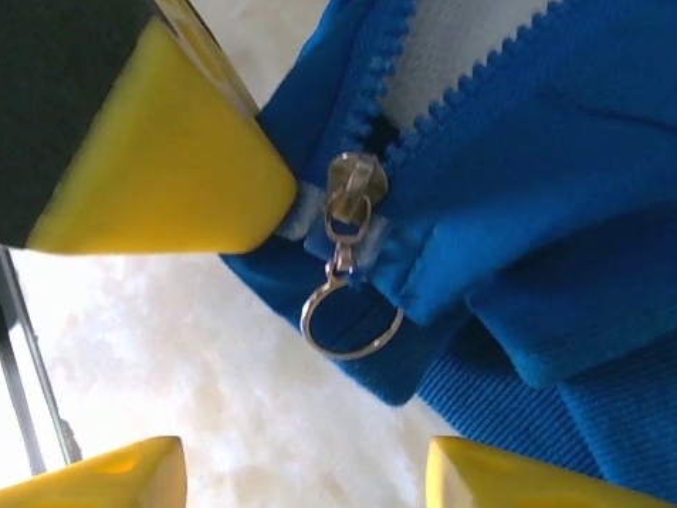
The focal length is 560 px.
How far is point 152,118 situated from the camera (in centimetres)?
7.1

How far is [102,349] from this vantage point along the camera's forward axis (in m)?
0.230

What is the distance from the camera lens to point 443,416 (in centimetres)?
16.7

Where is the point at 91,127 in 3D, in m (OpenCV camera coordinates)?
(-0.032, -0.016, 0.070)

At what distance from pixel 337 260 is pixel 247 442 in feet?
0.391

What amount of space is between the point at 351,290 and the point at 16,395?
21.1 centimetres

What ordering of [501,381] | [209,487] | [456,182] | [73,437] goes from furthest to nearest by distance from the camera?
[73,437], [209,487], [501,381], [456,182]

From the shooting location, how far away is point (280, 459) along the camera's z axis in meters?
0.186

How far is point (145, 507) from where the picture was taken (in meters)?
0.070

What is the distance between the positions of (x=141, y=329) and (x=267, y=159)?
16.1cm

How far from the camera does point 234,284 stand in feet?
0.700

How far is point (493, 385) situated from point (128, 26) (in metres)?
0.133

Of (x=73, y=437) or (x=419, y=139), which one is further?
(x=73, y=437)

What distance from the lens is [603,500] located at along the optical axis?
0.071m

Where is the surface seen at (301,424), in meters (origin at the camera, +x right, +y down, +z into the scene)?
(-0.013, 0.057, 0.187)

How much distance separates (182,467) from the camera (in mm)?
90

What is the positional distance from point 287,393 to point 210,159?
0.419 feet

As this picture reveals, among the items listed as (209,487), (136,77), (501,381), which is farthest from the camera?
(209,487)

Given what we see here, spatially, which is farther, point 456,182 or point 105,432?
point 105,432

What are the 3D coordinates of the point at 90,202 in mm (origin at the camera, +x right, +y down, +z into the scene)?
(-34, -7, 74)

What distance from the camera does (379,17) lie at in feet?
0.323

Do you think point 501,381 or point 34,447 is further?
point 34,447
